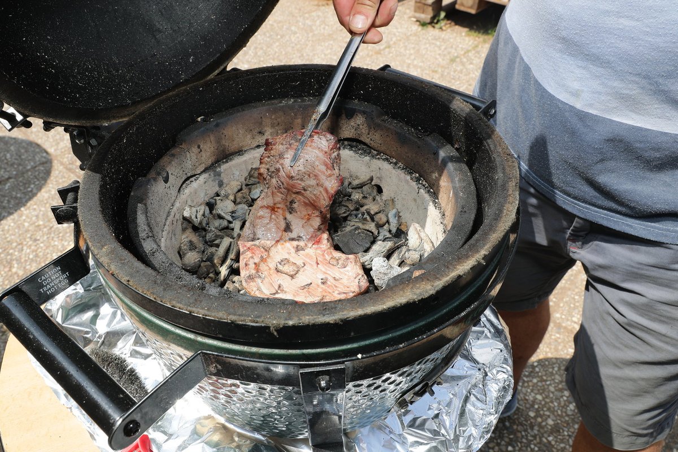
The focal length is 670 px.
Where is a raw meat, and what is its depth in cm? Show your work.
Pixel: (297, 226)
Edges: (295, 132), (299, 300)
Apparent span = √((299 - 295)² + (300 - 132)²) = 168 px
Real span ≈ 15.6 cm
Depth = focal length × real span / apparent span = 670 × 15.6 / 168 = 62.2 cm
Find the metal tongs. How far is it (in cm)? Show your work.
Pixel: (330, 92)
Edges: (291, 166), (365, 31)
Apparent span = √((365 - 291)² + (166 - 31)²) = 154 px
Real span ≈ 13.4 cm
Depth = focal length × real span / apparent span = 670 × 13.4 / 154 = 58.3 cm
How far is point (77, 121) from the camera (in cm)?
60.5
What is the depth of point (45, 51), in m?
0.596
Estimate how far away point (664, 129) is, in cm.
57.5
